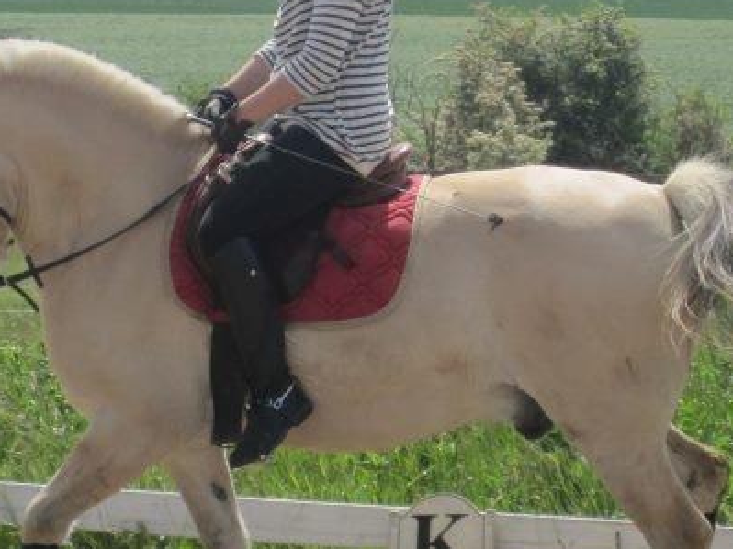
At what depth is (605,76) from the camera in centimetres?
4348

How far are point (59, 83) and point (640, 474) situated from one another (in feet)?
7.59

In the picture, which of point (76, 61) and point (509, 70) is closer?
point (76, 61)

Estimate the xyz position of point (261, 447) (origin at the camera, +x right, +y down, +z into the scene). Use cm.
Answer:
(-33, 55, 645)

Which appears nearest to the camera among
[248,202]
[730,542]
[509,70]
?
[248,202]

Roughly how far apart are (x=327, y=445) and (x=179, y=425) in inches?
21.2

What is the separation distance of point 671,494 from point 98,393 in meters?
1.88

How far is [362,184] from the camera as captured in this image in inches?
262

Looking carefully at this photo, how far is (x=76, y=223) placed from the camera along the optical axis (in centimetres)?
677

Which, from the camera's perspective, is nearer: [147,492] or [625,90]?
[147,492]

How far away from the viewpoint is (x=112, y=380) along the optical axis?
6558mm

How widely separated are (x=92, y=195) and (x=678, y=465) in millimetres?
2213

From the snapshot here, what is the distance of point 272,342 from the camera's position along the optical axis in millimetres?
6475

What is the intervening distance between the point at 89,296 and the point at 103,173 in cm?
43

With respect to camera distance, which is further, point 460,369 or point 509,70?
point 509,70

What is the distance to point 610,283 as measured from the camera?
6.46 meters

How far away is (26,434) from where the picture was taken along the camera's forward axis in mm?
9738

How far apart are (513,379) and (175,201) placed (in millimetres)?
1273

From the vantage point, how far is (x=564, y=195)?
6.62 metres

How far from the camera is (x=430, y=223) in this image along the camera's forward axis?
21.7 feet

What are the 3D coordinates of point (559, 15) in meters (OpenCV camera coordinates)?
(4.33, -5.82, 46.29)

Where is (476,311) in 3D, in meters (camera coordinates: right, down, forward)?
(0.35, 0.12, 6.54)

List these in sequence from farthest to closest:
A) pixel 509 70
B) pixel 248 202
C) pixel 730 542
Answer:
pixel 509 70 > pixel 730 542 > pixel 248 202
